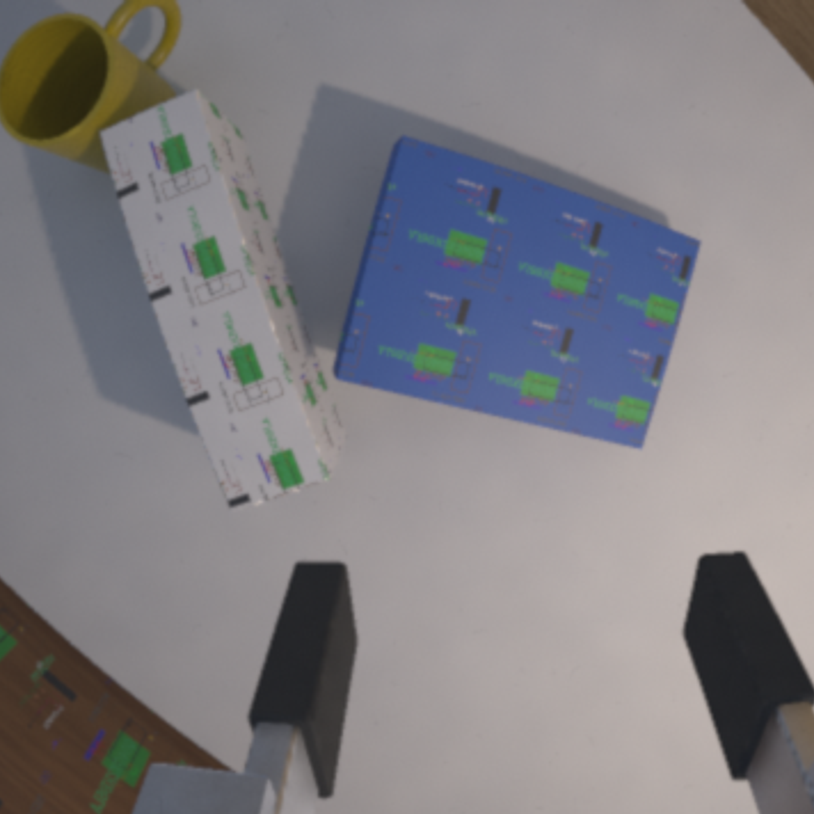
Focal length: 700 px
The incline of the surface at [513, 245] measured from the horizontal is 10 degrees.
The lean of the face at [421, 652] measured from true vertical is 90 degrees.
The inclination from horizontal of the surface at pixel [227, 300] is 0 degrees.
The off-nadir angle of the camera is 10 degrees.
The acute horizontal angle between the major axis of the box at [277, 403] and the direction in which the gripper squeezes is 72 degrees.
